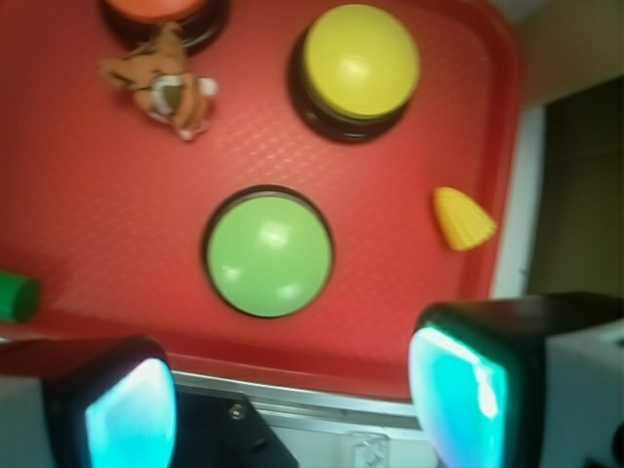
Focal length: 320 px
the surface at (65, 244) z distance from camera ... 7.8 inches
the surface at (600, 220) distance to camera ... 8.7 inches
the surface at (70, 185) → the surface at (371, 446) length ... 10.9 inches
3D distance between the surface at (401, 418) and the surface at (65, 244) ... 10.2 inches
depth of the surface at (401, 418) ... 8.9 inches
